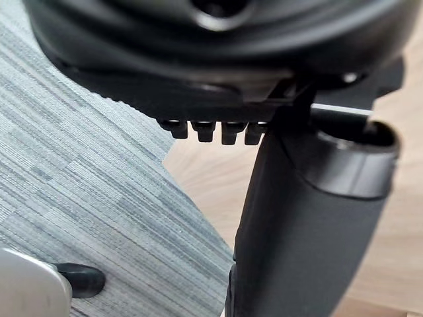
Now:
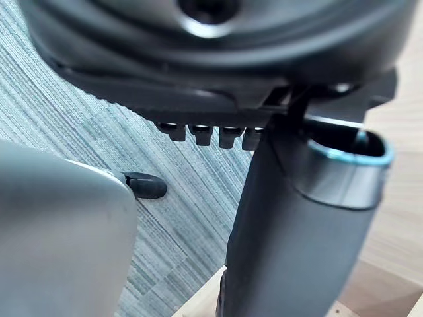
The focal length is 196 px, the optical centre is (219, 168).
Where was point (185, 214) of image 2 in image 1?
[139, 305]
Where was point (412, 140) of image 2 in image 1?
hidden
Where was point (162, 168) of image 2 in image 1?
[97, 257]
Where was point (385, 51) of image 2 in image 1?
on the gripper
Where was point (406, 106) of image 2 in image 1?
hidden
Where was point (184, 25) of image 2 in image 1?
moved
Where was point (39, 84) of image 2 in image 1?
out of view
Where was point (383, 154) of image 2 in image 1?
on the gripper
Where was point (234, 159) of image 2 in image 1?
[182, 217]
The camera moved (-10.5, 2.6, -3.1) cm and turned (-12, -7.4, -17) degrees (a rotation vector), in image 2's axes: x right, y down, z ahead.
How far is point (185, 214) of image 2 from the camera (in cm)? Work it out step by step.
In image 1: (139, 305)
Lens distortion: small
Without the rotation = (139, 305) rotated by (12, 7.4, 17) degrees = (148, 226)
Parallax in x = 148 - 185 = -37 px
Pixels from centre = 148 - 219 = -71 px
Depth = (focal length * move right - pixels from centre * move ahead) / parallax = (196 * (-10.5) - (-71) * (-3.1)) / (-37) = (-2058 - 220.1) / (-37) = -2278.1 / (-37) = 61.6 cm
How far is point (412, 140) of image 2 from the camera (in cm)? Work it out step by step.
In image 1: hidden, so can't triangulate
Depth: about 25.4 cm
